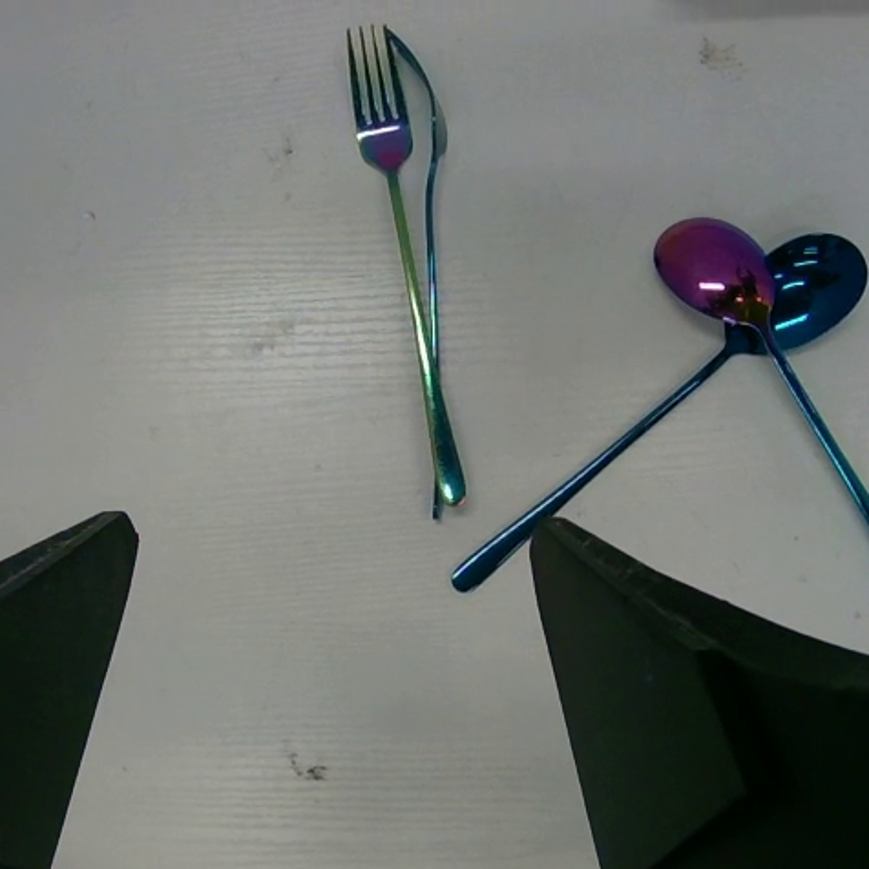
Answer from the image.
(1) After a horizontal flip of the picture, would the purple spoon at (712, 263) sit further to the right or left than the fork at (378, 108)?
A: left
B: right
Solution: A
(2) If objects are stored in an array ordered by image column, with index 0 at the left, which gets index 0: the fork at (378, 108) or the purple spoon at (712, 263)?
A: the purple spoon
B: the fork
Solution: B
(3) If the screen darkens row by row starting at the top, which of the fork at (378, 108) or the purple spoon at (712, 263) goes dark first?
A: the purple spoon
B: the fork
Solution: B
